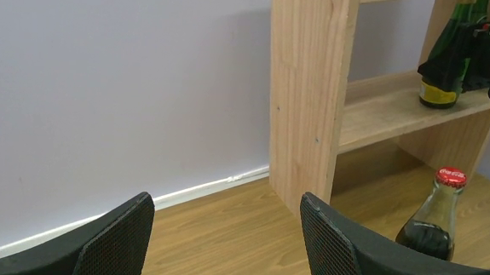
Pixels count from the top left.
**Robot, how far forward along the gripper's pointing direction is the red cap from your fingertips? Answer in a sentence.**
Depth-wise, along the approach, the red cap lies in front of the fingers by 114 millimetres.

**Which direction, left or right, aligns the end effector with the red cap? Answer in a sentence.**
The red cap is positioned to the gripper's right.

